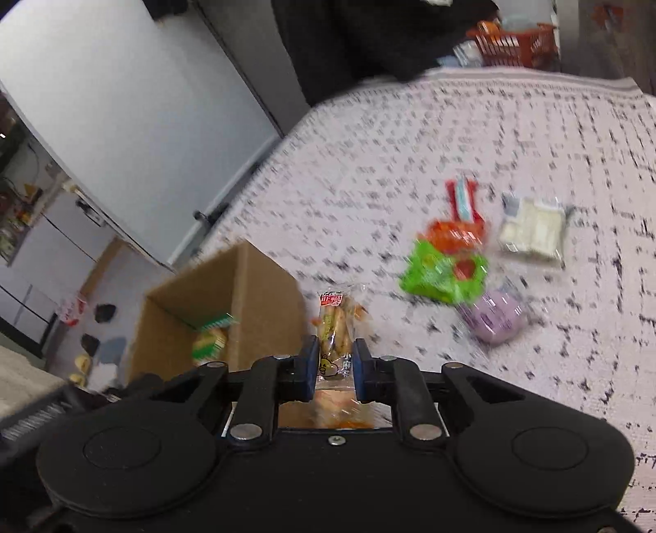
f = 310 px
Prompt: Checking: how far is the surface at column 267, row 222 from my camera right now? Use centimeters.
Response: The depth is 39.9 centimeters.

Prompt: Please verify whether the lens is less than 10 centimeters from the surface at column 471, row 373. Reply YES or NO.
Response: YES

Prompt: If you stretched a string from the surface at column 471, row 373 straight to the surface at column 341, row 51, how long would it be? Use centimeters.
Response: Looks like 54.0 centimeters.

